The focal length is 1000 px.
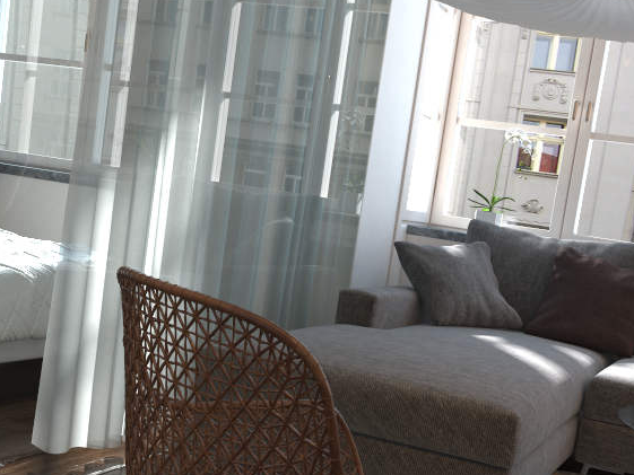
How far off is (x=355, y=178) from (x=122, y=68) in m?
1.69

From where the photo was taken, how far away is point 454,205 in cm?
6467

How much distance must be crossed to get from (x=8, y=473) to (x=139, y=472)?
107cm

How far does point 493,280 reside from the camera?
427cm

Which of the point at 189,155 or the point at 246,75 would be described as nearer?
the point at 189,155

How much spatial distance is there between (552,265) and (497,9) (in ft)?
5.80

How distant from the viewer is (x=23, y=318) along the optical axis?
98.2 inches

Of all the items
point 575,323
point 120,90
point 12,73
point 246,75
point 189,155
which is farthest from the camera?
point 575,323

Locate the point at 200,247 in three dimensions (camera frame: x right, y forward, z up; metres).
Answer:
(-0.37, 3.21, -0.03)

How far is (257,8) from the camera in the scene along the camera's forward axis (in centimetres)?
333

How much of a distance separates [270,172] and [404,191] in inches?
53.4

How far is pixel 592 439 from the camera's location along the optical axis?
11.1ft

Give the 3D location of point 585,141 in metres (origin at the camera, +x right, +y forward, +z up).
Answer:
(1.32, 4.91, 0.47)

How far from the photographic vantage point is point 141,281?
1549 mm

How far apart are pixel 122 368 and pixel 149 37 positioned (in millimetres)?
931

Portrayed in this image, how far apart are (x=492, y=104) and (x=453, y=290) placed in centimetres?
6123

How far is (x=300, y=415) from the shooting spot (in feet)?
4.32

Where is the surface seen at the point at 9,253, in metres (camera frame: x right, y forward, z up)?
(-0.73, 2.42, -0.04)

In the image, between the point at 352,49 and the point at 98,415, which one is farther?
the point at 352,49

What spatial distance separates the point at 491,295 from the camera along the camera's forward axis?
4.16 m

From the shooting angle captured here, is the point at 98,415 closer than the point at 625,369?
Yes

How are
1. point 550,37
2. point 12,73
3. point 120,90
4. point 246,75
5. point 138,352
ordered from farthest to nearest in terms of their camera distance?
point 550,37 → point 246,75 → point 120,90 → point 12,73 → point 138,352

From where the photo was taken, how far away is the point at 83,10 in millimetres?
2559
